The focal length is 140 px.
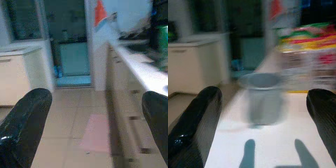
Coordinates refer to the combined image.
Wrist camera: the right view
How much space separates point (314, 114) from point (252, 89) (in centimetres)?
15.1

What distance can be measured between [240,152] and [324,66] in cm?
25.6

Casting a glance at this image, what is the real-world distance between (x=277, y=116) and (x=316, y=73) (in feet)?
0.50

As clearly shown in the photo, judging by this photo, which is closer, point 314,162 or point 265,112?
point 314,162

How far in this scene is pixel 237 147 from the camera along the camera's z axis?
218mm

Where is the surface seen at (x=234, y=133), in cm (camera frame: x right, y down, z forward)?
(-3.1, 8.5, 24.6)

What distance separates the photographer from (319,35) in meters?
0.37

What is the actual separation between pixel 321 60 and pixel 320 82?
53mm

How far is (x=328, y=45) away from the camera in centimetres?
31.5

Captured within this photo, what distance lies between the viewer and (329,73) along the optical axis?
0.33 meters

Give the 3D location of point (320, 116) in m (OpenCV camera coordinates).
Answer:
(0.041, 0.020, 0.085)

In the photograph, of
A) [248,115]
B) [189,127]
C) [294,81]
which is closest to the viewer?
[189,127]

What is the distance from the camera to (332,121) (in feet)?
0.24

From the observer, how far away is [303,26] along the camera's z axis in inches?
16.04

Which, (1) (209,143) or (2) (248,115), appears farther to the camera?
(2) (248,115)

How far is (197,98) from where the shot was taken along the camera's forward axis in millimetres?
78

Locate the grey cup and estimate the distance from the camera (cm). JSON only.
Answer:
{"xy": [262, 96], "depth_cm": 23.3}

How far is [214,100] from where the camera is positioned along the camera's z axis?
3.32 inches
